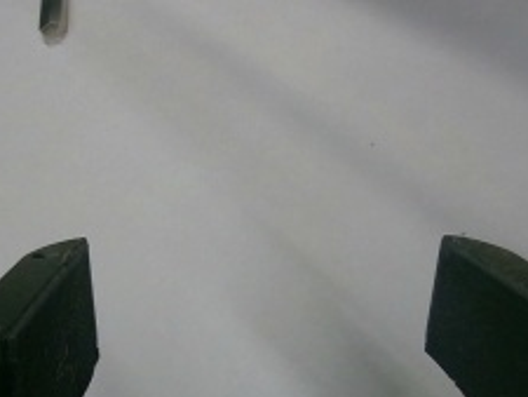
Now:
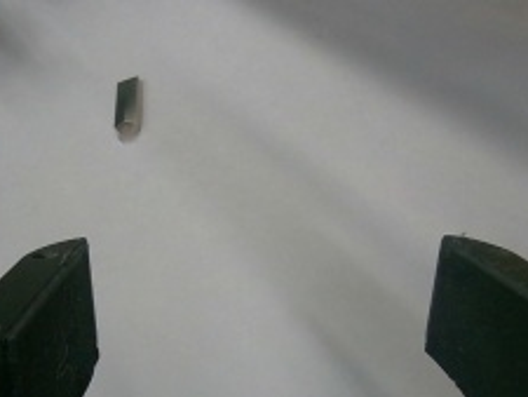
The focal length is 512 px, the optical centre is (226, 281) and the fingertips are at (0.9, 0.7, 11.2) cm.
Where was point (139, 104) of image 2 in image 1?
[65, 5]
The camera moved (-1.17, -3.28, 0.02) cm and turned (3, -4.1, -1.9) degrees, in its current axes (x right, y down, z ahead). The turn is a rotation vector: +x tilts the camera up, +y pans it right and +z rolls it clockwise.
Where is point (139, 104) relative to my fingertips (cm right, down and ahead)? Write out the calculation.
In image 1: (65, 5)
Lens distortion: small
Corrected for the turn = (65, 5) rotated by (-3, 4.1, 1.9) degrees = (116, 39)
Disparity in y = 39 − 104 = -65 px
Pixels from centre = 39 − 281 = -242 px
Depth = (focal length × move down − pixels from centre × move ahead) / disparity = (512 × (-3.28) − (-242) × 0.02) / (-65) = (-1679.36 − (-4.84)) / (-65) = -1674.52 / (-65) = 25.8 cm
Right of the camera = (x − centre x) × depth / focal length = (139 − 226) × 25.8 / 512 = -4.4 cm
Down from the camera = (y − centre y) × depth / focal length = (104 − 281) × 25.8 / 512 = -8.9 cm
Offset = (right, down, depth) − fingertips = (-4.4, -8.9, 25.8) − (0.9, 0.7, 11.2) = (-5.3, -9.6, 14.6) cm
Between the fingers? no
